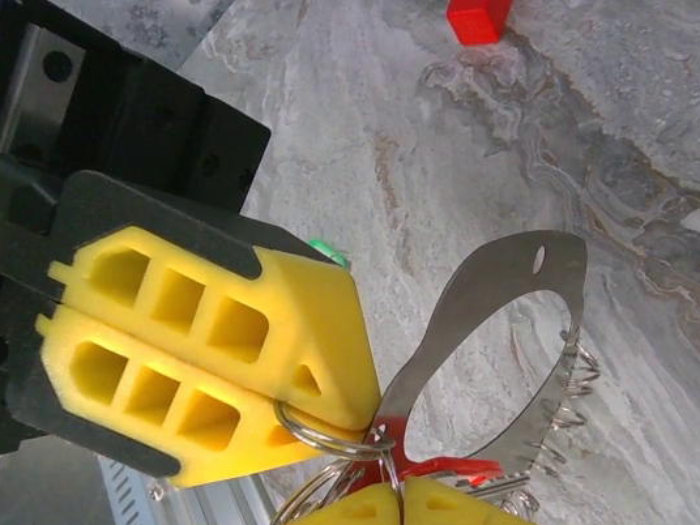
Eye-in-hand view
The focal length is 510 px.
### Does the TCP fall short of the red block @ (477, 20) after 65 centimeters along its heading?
no

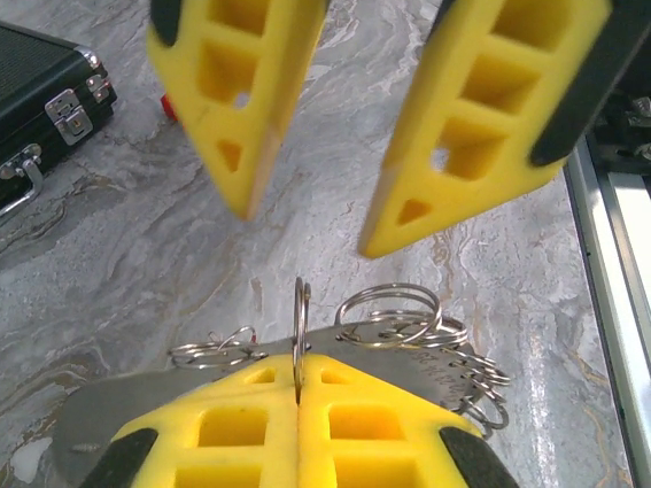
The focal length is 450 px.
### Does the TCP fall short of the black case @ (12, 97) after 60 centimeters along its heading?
no

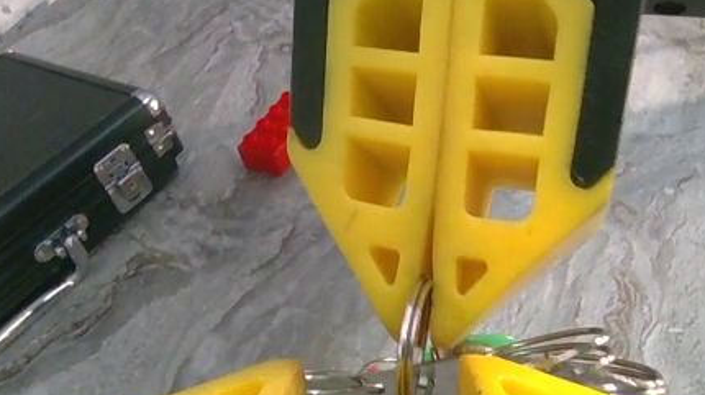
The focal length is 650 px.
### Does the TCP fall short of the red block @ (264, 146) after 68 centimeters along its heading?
no

